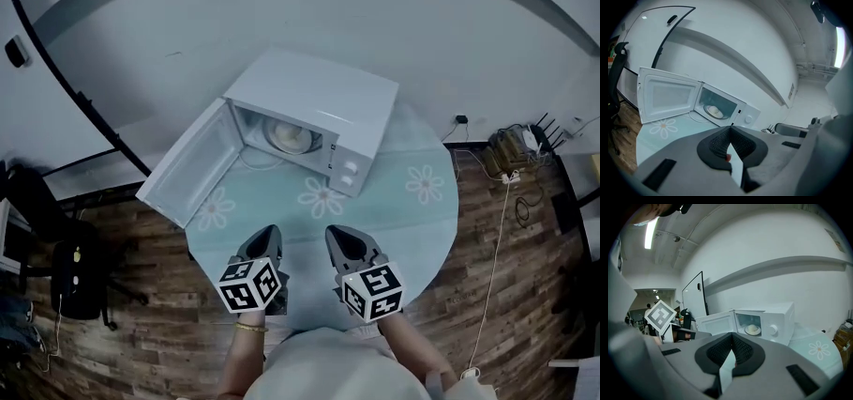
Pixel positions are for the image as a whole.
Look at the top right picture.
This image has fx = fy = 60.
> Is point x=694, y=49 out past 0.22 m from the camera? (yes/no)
yes
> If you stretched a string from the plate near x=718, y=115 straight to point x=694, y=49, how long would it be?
0.842 m
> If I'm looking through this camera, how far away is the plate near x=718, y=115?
0.458 m
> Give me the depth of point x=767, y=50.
0.721 m
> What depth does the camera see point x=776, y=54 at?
0.814 m
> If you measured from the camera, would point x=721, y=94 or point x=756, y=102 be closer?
point x=721, y=94
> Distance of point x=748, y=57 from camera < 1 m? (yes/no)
yes
